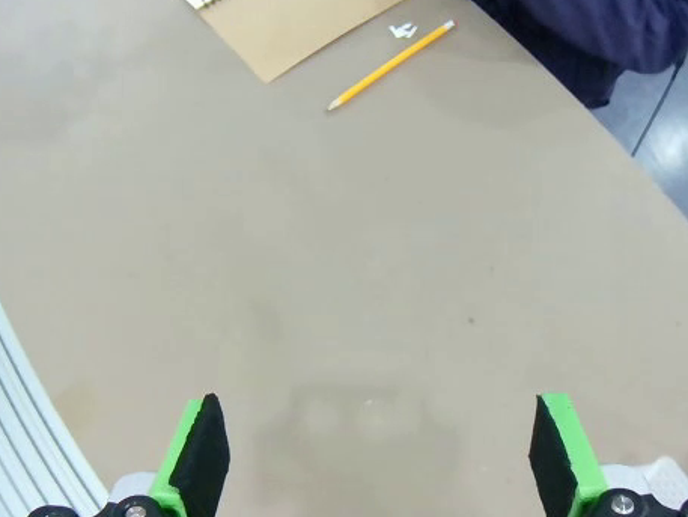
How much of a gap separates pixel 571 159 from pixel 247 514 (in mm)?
446

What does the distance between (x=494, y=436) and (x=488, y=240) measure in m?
0.174

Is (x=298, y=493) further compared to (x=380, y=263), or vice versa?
(x=380, y=263)

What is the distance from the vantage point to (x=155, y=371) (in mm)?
445

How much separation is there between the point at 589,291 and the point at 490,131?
0.598 feet

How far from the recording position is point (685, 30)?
46.5cm

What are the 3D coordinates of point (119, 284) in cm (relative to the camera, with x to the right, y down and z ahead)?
(-20.3, 2.3, 46.7)

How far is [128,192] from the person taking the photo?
49.3 cm

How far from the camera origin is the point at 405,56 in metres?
0.536

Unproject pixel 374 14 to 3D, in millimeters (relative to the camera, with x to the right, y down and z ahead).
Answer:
(29, -266, 557)

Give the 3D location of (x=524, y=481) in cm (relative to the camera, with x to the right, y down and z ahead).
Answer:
(15.0, 18.9, 41.9)

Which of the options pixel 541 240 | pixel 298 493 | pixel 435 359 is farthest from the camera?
pixel 541 240

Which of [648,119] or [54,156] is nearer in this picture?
[54,156]

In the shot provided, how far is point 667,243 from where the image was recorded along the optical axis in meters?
0.483

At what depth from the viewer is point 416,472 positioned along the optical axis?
42.3cm

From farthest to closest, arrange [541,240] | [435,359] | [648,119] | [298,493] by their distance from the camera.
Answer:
[648,119] > [541,240] > [435,359] > [298,493]

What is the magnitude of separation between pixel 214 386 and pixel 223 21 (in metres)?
0.381

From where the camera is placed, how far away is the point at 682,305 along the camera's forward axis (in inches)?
18.28

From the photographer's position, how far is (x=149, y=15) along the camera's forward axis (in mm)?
559

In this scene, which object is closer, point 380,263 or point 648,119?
point 380,263

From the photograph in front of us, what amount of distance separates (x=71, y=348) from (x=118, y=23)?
365mm

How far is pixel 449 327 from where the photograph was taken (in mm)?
459

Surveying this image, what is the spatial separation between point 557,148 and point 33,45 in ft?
1.994
